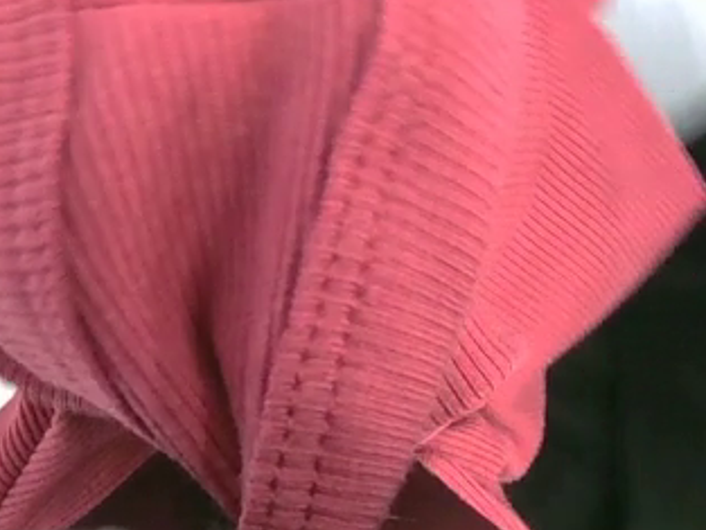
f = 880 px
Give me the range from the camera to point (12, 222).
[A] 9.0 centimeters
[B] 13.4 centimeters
A
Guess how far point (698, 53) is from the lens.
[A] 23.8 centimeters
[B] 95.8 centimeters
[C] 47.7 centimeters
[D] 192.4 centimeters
C
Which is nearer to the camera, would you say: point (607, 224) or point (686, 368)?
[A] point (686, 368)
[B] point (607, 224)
B
